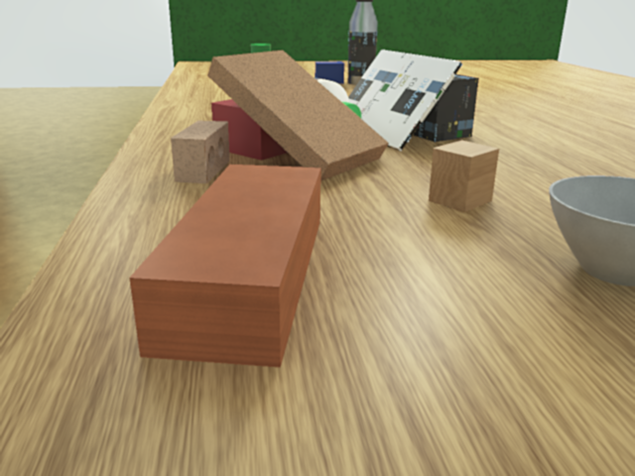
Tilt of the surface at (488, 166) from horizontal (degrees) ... 90
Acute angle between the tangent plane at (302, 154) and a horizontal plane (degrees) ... 90
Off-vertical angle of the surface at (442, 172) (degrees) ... 0
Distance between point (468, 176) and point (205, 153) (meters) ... 0.216
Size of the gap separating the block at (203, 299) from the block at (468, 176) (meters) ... 0.099
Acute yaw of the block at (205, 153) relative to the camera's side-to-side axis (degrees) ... 82
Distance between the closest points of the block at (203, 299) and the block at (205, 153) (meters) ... 0.086
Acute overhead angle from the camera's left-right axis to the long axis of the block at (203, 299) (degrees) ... 84
